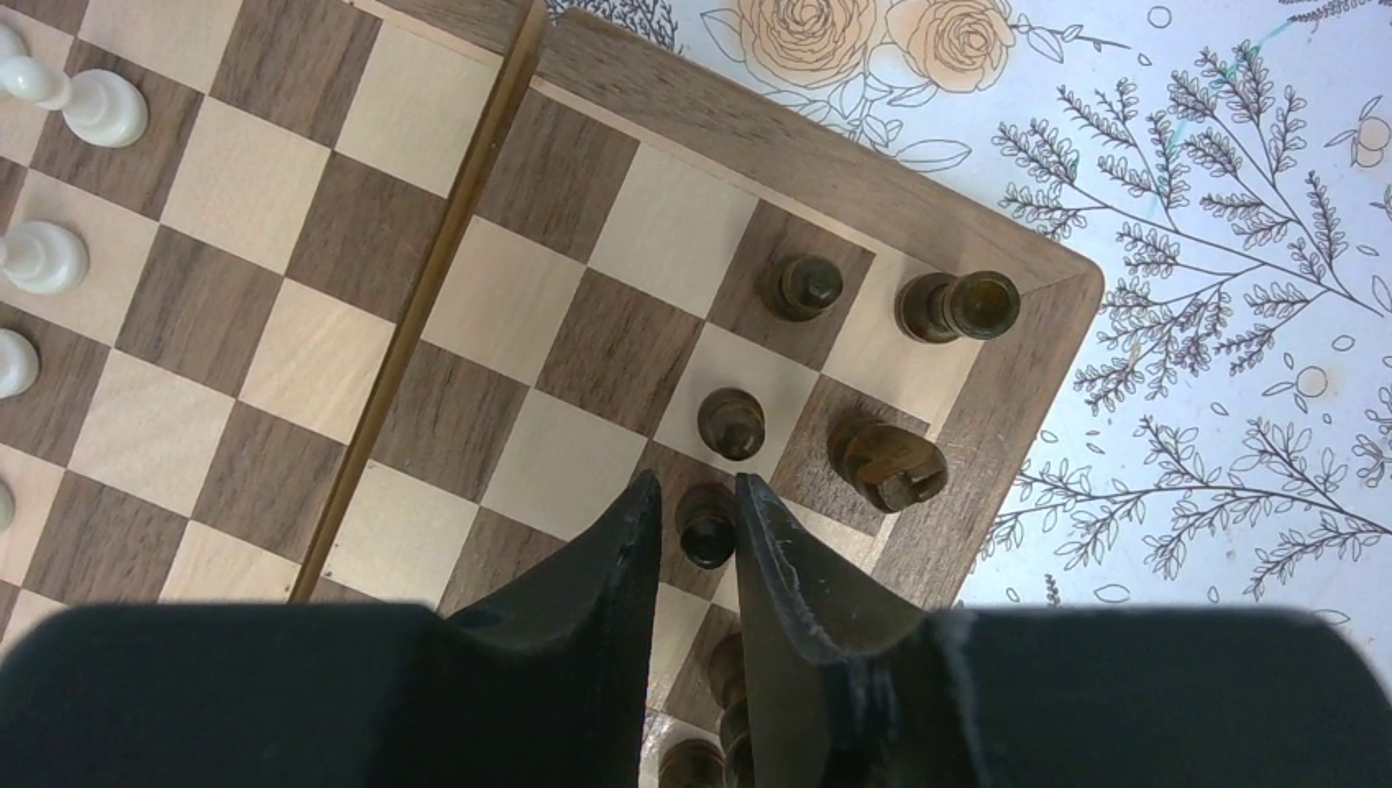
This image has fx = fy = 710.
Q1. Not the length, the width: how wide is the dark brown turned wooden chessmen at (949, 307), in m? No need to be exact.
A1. I'd estimate 0.01 meters.

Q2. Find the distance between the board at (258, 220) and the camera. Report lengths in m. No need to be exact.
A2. 0.16 meters, roughly.

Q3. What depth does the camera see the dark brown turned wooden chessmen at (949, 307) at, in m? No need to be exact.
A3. It's roughly 0.14 meters from the lens.

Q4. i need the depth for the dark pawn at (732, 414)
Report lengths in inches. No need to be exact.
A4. Roughly 6 inches.

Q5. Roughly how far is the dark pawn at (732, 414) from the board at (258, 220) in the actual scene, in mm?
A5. roughly 116 millimeters

